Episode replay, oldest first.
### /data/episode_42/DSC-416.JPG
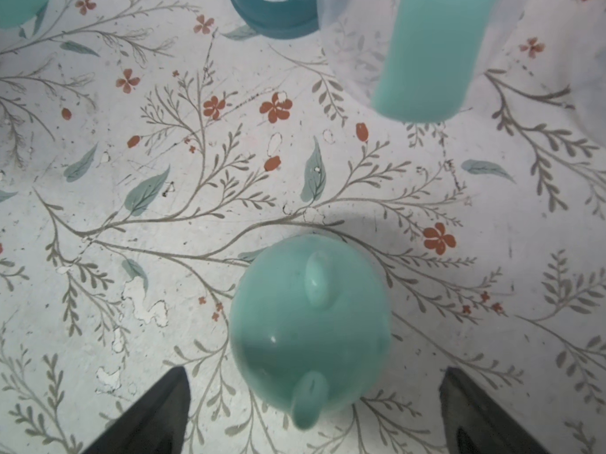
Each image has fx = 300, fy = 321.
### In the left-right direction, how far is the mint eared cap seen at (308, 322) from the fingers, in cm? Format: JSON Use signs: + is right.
{"right_cm": -0.3}

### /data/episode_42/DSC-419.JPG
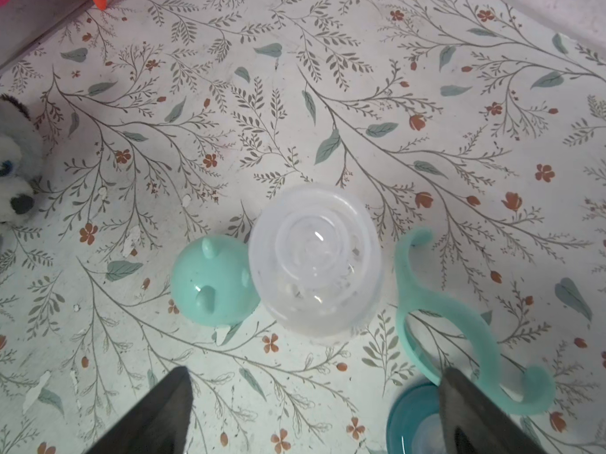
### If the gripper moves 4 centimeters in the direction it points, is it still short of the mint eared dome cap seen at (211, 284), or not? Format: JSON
{"estimate": true}

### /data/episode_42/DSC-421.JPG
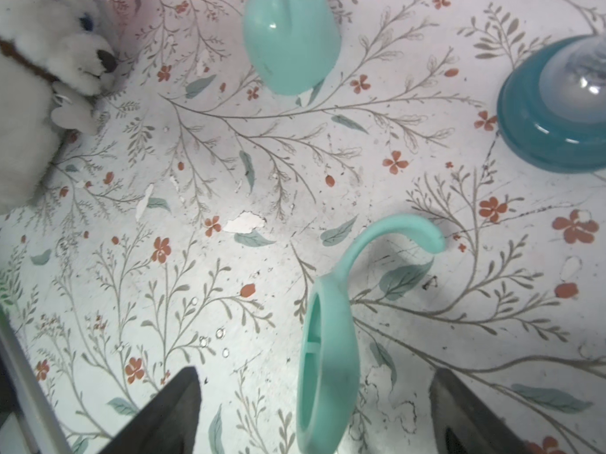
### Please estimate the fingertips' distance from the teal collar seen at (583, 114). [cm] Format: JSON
{"estimate_cm": 15.8}

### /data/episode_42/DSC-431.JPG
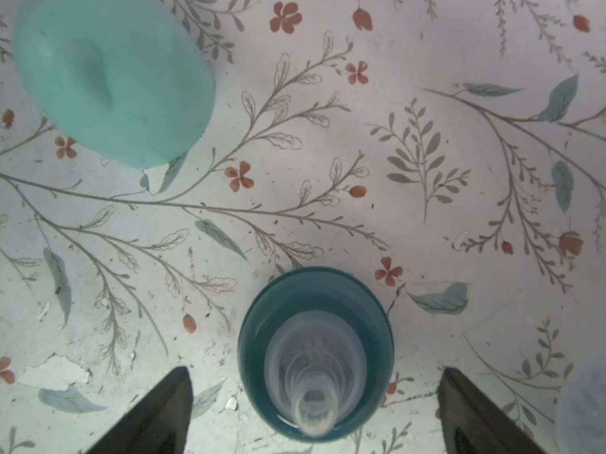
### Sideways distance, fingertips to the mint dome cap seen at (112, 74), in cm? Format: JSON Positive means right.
{"right_cm": -7.1}

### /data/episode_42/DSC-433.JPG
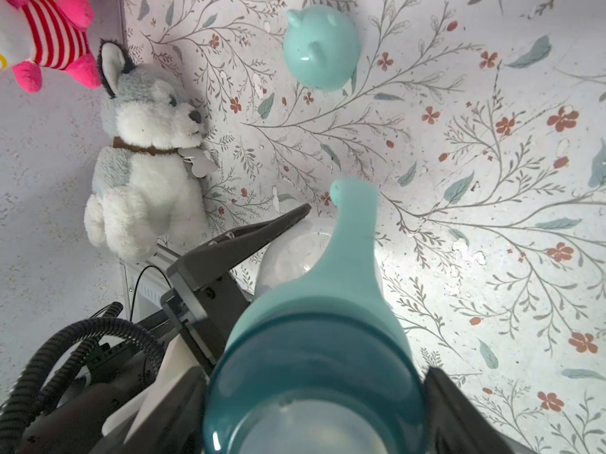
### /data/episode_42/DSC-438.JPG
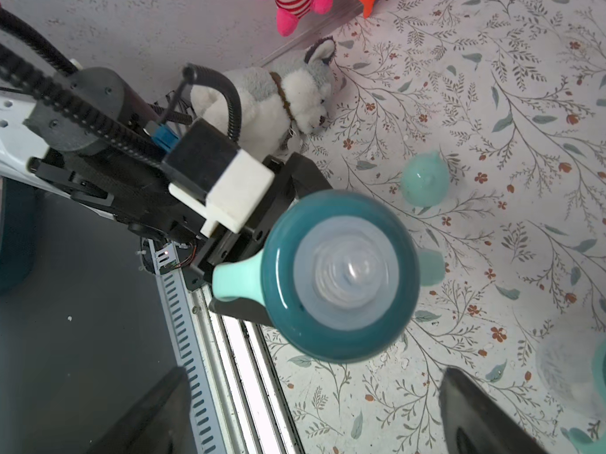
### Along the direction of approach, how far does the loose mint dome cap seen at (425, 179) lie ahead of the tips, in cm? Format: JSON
{"estimate_cm": 31.5}

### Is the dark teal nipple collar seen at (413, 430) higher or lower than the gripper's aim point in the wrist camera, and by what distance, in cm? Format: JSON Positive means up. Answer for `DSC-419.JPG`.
{"up_cm": -11.4}

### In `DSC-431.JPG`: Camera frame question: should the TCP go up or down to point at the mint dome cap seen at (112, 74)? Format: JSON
{"estimate": "up"}

